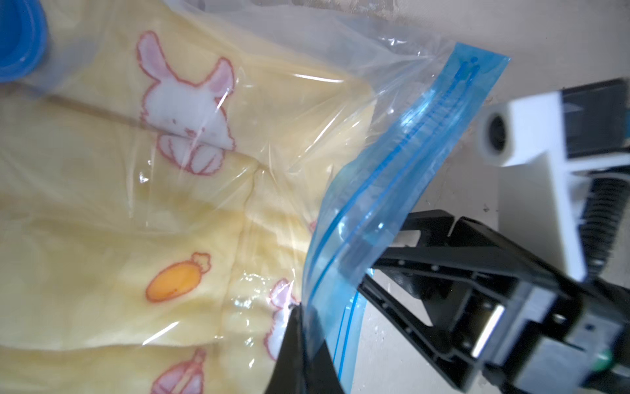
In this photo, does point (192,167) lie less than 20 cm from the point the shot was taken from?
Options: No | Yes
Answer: Yes
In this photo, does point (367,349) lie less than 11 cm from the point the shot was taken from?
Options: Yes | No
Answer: No
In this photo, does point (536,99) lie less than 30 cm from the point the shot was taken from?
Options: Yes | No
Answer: Yes
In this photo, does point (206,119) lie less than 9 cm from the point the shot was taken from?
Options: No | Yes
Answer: No
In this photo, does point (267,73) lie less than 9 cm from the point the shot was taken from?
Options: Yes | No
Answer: No
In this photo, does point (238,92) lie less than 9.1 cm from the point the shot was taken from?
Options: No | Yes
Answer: No
